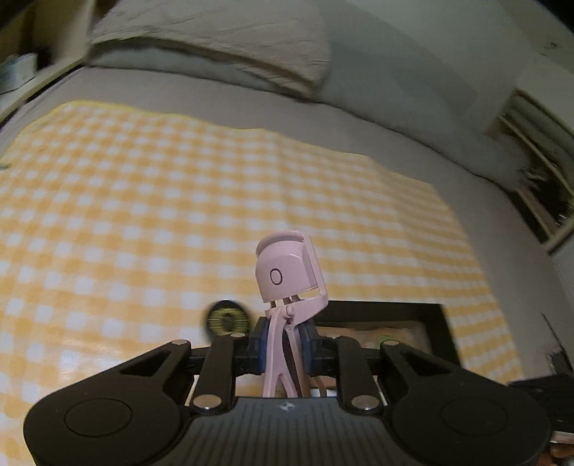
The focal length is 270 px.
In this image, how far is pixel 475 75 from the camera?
866mm

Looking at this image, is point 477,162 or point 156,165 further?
point 477,162

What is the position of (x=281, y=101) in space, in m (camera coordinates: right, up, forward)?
(-0.012, 0.458, 0.662)

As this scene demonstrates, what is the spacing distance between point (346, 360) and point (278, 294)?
0.068 metres

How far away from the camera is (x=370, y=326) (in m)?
0.299

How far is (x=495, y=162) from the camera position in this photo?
3.168 feet

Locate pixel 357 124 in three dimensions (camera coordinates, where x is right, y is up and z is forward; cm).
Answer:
(23.1, 44.6, 75.7)

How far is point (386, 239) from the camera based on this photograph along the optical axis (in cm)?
43.4

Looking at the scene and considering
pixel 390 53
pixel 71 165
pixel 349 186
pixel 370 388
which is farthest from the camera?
pixel 390 53

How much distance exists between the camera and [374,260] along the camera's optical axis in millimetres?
391

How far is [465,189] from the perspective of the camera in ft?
2.623

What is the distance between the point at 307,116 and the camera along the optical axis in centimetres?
65.2

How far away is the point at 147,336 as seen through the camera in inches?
8.66

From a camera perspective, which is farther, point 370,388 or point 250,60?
point 250,60

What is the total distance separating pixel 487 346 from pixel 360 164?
461 mm

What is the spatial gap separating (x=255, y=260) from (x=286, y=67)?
23.60 inches

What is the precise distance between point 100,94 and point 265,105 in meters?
0.418

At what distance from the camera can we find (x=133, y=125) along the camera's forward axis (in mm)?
379

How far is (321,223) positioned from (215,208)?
15.9cm

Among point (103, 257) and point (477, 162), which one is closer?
point (103, 257)

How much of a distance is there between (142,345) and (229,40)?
729mm

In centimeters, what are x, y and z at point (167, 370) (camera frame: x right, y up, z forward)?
(-3.7, -3.3, 7.3)

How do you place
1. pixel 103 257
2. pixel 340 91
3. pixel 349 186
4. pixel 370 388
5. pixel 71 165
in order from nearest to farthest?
pixel 370 388
pixel 103 257
pixel 71 165
pixel 349 186
pixel 340 91
